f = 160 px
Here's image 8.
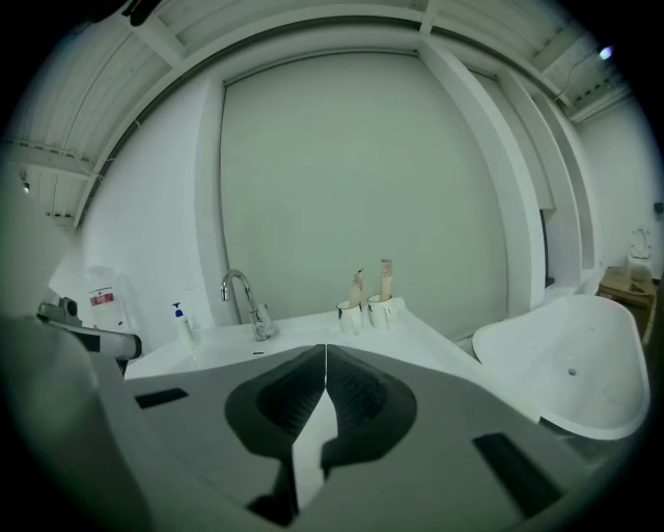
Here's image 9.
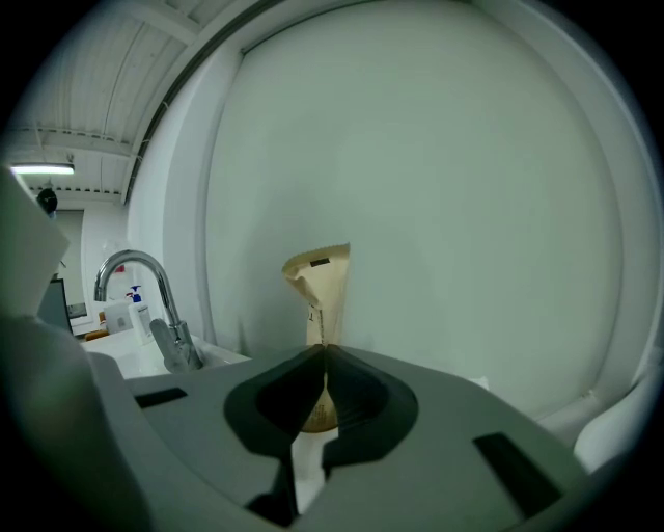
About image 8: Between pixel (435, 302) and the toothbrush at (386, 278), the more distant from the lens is pixel (435, 302).
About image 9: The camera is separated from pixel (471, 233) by 8.9 in.
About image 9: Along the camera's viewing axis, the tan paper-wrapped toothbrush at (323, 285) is 4.3 in out.
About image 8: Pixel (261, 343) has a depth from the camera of 18.9 in.
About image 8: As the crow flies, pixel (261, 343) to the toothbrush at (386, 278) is 18.4 in.
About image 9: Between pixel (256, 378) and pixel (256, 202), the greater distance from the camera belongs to pixel (256, 202).
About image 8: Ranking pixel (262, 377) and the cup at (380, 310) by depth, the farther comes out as the cup at (380, 310).
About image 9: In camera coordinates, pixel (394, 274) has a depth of 11.2 in.
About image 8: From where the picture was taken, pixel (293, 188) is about 26.3 in away.
